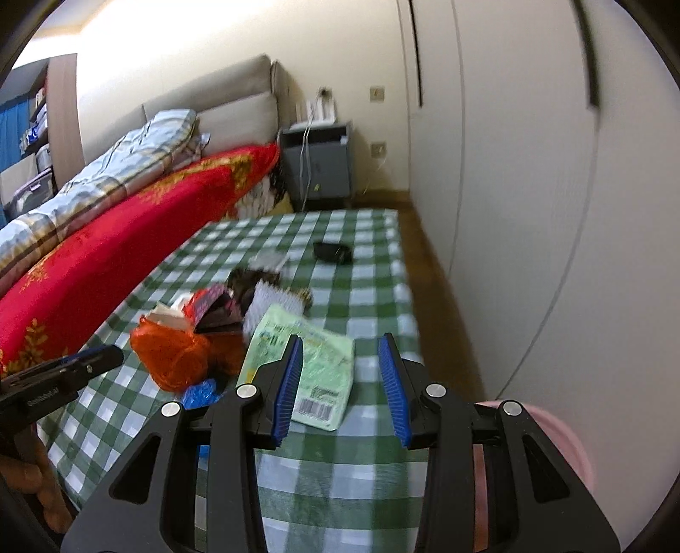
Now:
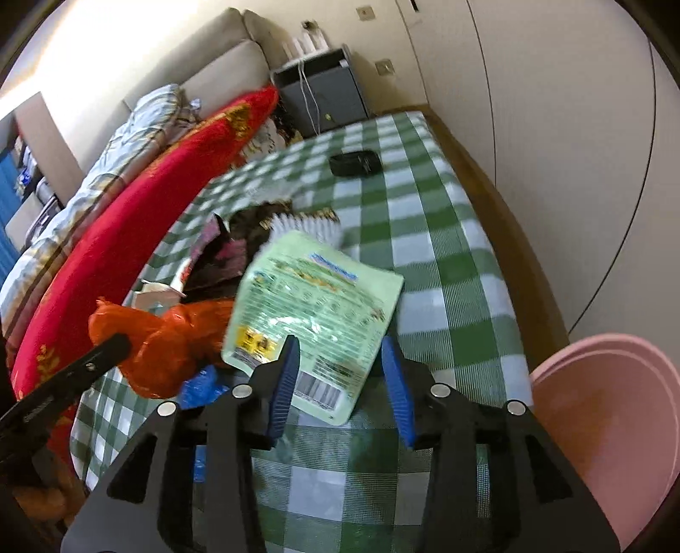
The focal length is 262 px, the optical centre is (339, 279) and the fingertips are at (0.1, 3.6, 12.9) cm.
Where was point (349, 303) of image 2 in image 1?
[328, 352]
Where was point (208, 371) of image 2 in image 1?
[209, 381]
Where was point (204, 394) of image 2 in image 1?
[206, 398]
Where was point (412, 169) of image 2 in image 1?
[374, 266]
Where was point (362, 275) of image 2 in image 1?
[330, 337]
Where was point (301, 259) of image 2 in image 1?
[288, 325]
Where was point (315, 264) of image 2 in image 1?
[298, 328]
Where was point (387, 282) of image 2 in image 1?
[346, 343]
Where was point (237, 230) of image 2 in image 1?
[237, 286]
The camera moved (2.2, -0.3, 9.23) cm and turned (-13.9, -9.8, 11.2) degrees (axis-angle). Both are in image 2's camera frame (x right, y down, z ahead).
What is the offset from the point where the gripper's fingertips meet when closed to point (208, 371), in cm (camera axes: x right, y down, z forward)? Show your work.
Match in image 1: (209, 381)
Lens distortion: large, but it mostly cancels out here
Corrected for the turn = (209, 381) rotated by (13.9, 9.8, -11.2) degrees = (281, 325)
Shift in x = 281 - 208 = 73 px
Pixels from centre = 281 - 339 = -58 px
Depth = (focal length · move right - pixels from centre · move ahead) / shift = (262 · 2.2 - (-58) · 9.23) / 73 = (576.4 - (-535.34)) / 73 = 1111.74 / 73 = 15.2 cm
Right of the camera ≈ -8.8 cm
Down from the camera ≈ 6.2 cm
Offset = (right, down, depth) - fingertips = (-8.8, 6.2, 15.2) - (0.1, 3.6, 12.9) = (-8.9, 2.6, 2.3) cm
Between the fingers? no
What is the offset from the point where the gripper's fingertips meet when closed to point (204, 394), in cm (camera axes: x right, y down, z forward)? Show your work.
Match in image 1: (206, 398)
Lens distortion: large, but it mostly cancels out here
Corrected for the turn = (206, 398) rotated by (13.9, 9.8, -11.2) degrees = (282, 339)
Shift in x = 282 - 204 = 78 px
Pixels from centre = 282 - 339 = -57 px
Depth = (focal length · move right - pixels from centre · move ahead) / shift = (262 · 2.2 - (-57) · 9.23) / 78 = (576.4 - (-526.11)) / 78 = 1102.51 / 78 = 14.1 cm
Right of the camera ≈ -8.7 cm
Down from the camera ≈ 7.5 cm
Offset = (right, down, depth) - fingertips = (-8.7, 7.5, 14.1) - (0.1, 3.6, 12.9) = (-8.8, 3.9, 1.2) cm
Between the fingers? no
